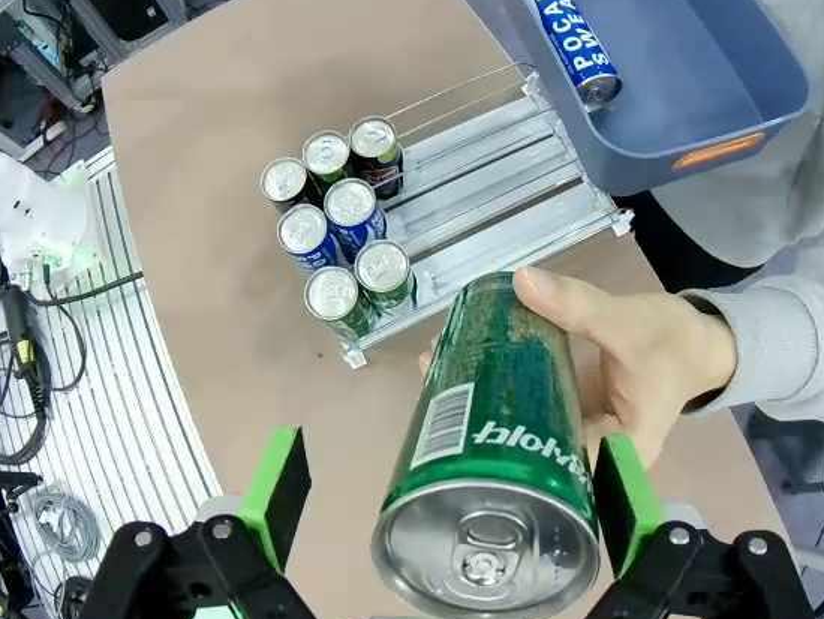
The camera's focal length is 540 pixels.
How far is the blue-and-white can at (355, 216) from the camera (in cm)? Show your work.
True span ~ 4.8 cm
Edge pixels: (333, 227), (378, 205)
Apparent span = sqrt((378 - 333)**2 + (227 - 205)**2) = 50 px
Depth = focal length * true span / apparent span = 540 * 4.8 / 50 = 51.8 cm
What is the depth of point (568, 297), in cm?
21.0
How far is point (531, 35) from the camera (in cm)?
40.8
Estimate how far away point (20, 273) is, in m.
0.759
